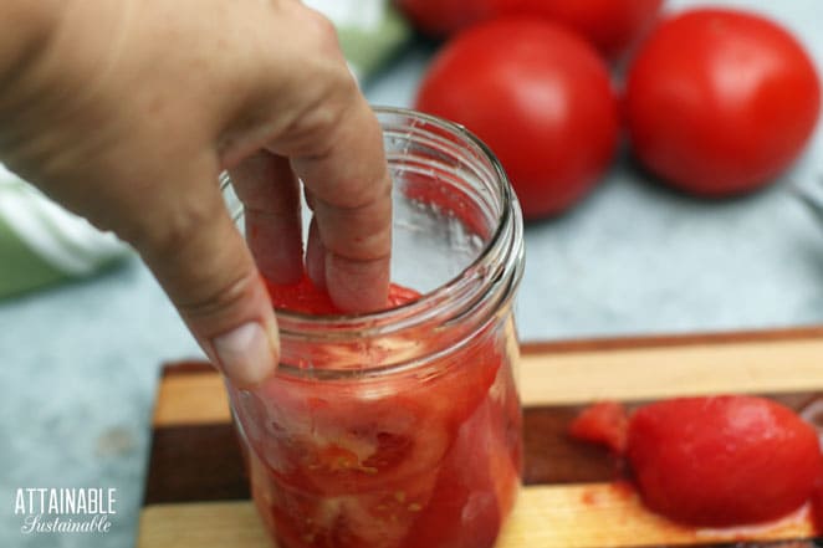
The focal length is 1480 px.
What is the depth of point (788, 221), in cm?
58.2
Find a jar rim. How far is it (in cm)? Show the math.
Position in the image: (443, 290)
Edges: (338, 337), (502, 168)
Apparent span = √((502 - 338)² + (337 - 168)²) = 235 px
Actual span ≈ 5.8 cm
Distance from the camera = focal length · actual span / apparent span = 1480 · 5.8 / 235 = 36.5 cm
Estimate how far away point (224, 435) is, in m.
0.474
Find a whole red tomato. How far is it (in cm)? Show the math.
Position in the image: (528, 107)
Edges: (459, 35), (598, 177)
Apparent span = √((598 - 459)² + (177 - 35)²) = 199 px
Actual span ≈ 7.5 cm
Distance from the camera = focal length · actual span / apparent span = 1480 · 7.5 / 199 = 55.8 cm
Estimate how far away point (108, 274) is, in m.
0.577
